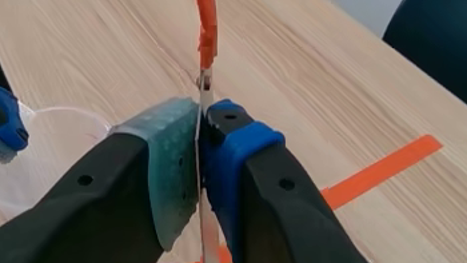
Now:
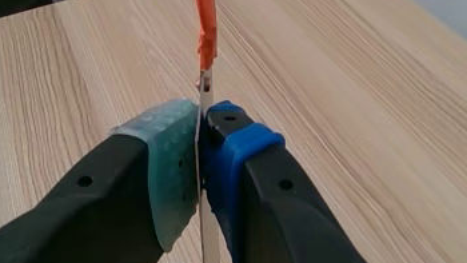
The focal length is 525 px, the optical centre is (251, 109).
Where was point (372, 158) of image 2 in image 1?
[182, 39]
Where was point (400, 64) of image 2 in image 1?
out of view
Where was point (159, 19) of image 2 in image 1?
out of view
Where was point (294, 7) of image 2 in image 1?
out of view
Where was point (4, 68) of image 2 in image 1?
out of view
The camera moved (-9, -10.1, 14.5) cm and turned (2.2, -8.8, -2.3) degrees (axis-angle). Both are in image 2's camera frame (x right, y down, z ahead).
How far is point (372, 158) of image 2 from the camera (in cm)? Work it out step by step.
Same point in image 1: (182, 39)
Lens distortion: small
With the camera's turn undone = (182, 39) rotated by (-2.2, 8.8, 2.3) degrees = (266, 59)
Disparity in x = 266 − 372 = -106 px
Pixels from centre = 266 − 251 = 15 px
Depth = (focal length × move right − pixels from centre × move ahead) ÷ disparity = (525 × (-9) − 15 × 14.5) ÷ (-106) = (-4725 − 217.5) ÷ (-106) = -4942.5 ÷ (-106) = 46.6 cm
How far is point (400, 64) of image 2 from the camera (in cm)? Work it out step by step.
Same point in image 1: out of view, so can't triangulate
Depth by eye ≈ 55.5 cm
